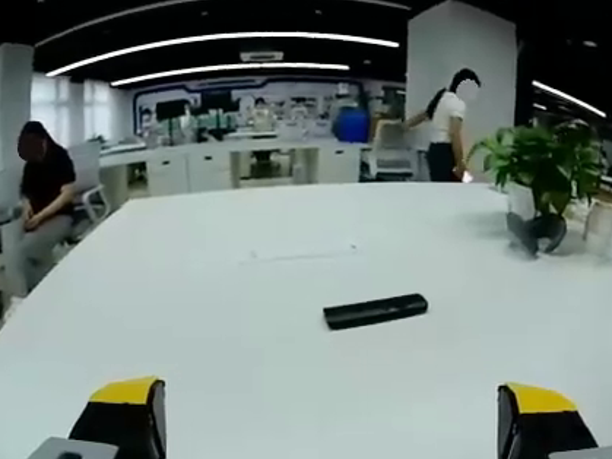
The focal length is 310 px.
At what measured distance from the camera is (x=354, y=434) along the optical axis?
236mm

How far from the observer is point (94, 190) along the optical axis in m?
1.676

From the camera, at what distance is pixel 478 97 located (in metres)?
2.491

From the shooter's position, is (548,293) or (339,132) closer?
(548,293)

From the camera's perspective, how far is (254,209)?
2.897ft

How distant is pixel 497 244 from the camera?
619 mm

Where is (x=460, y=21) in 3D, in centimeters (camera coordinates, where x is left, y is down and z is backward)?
(-143.3, -203.1, -220.3)

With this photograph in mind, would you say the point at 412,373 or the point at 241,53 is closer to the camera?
the point at 412,373

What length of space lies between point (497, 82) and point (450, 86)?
0.609 m

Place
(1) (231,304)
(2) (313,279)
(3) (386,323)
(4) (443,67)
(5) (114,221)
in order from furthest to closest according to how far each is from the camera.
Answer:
(4) (443,67) → (5) (114,221) → (2) (313,279) → (1) (231,304) → (3) (386,323)

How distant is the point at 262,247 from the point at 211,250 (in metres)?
0.108

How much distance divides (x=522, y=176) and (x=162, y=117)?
16.536 feet

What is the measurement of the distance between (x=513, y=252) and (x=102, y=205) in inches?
87.25

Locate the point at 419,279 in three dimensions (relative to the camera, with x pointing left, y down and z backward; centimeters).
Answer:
(-19.3, 8.6, -49.6)

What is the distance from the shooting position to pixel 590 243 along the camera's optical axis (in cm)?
54.0

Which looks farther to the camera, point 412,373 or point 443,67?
point 443,67

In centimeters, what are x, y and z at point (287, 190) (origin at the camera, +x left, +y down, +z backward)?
(6.7, -13.5, -107.7)

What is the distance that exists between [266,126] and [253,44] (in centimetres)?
188.3

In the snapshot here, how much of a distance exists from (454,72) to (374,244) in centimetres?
263.7

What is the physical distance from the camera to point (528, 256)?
1.815ft

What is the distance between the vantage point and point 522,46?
229.4 cm

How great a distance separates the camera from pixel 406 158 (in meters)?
2.694

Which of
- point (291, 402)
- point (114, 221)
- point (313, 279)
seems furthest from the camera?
point (114, 221)
